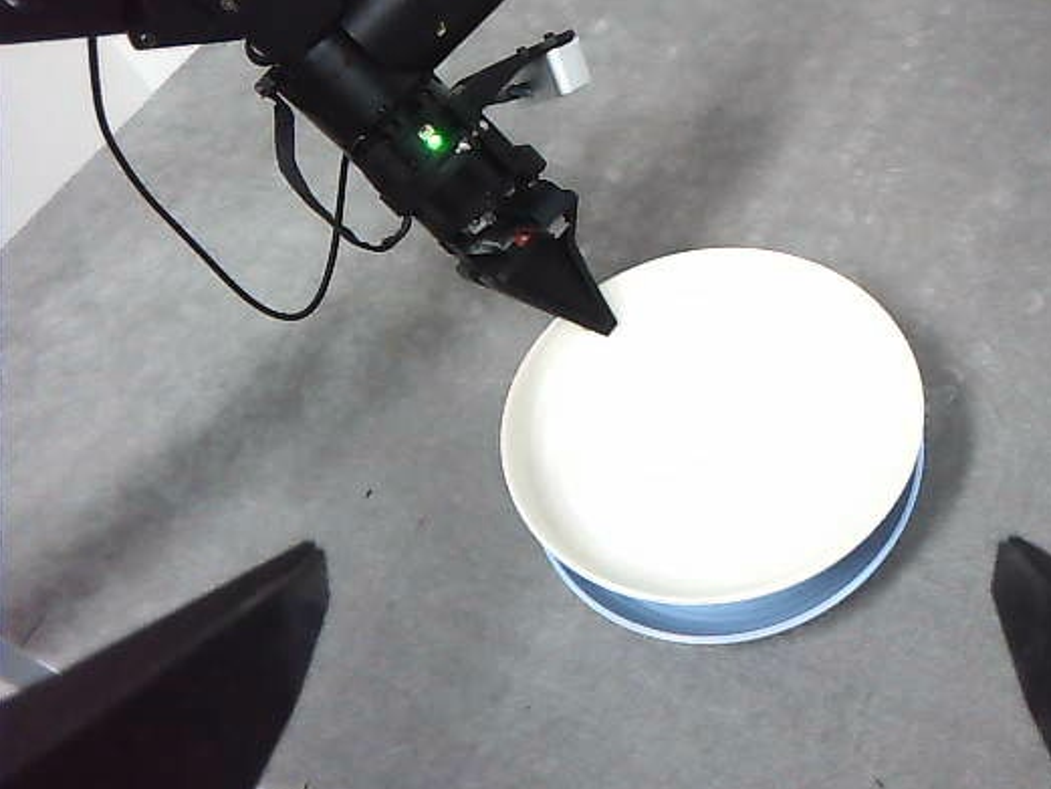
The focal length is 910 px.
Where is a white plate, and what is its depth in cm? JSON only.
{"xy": [698, 455], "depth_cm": 44.6}
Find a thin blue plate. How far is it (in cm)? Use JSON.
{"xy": [761, 616], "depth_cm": 40.0}
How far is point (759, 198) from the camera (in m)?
0.58
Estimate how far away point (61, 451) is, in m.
0.61
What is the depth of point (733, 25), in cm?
69.9
